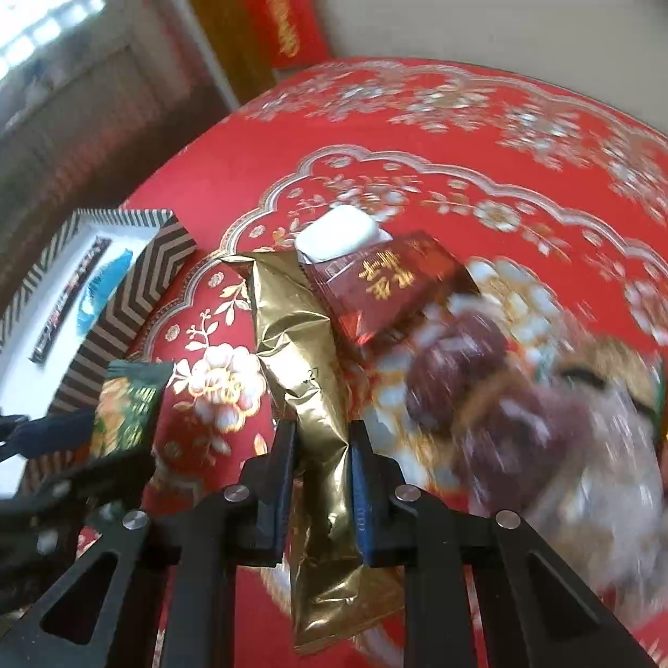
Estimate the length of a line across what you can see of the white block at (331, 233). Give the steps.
Physical size ≈ 4.6 cm
Opposite edges: (295, 247), (375, 218)
Apparent size = sqrt((375 - 295)^2 + (247 - 218)^2) = 85 px
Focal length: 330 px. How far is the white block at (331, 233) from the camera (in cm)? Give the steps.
Depth = focal length * physical size / apparent size = 330 * 4.6 / 85 = 17.9 cm
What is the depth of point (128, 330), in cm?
19.7
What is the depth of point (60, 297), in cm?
25.5
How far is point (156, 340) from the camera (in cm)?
19.8
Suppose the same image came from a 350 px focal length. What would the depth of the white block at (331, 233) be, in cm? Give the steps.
Depth = focal length * physical size / apparent size = 350 * 4.6 / 85 = 18.9 cm
